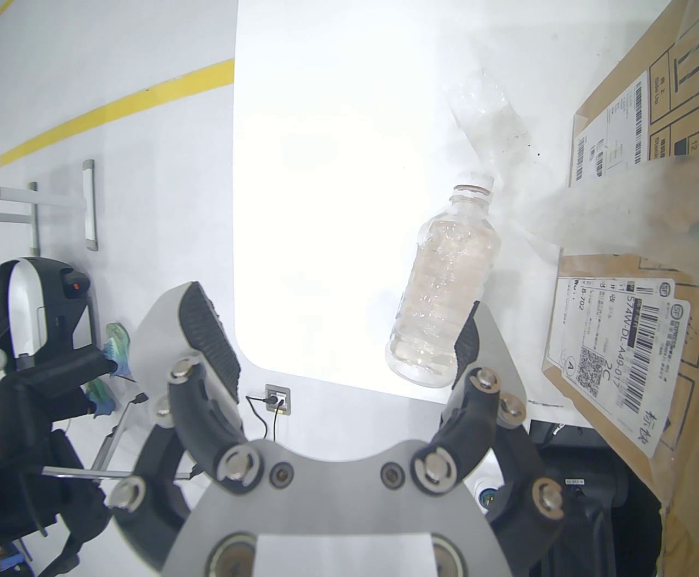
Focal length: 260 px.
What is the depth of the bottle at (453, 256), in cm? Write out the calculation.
Actual size: about 17.8 cm
Edges: (411, 381), (482, 174)
Apparent size = sqrt((482 - 411)^2 + (381 - 174)^2) = 219 px
Distance = focal length * actual size / apparent size = 260 * 17.8 / 219 = 21.1 cm
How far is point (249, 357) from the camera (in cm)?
34.6
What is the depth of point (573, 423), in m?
0.234
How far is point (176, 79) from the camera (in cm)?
106.9
